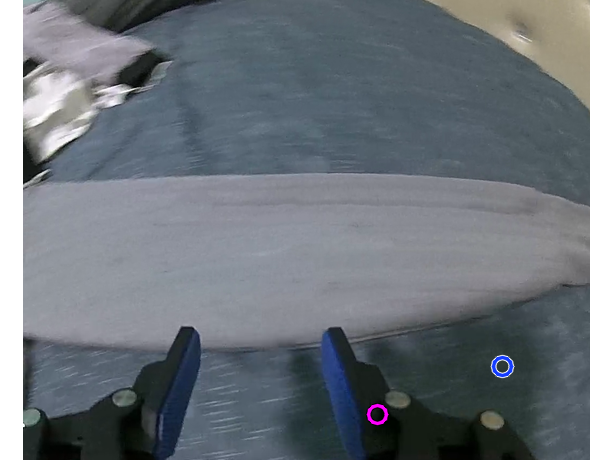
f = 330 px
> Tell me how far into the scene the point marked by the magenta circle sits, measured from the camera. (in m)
0.074
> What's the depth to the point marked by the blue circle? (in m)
0.158
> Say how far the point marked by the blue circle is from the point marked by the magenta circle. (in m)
0.133
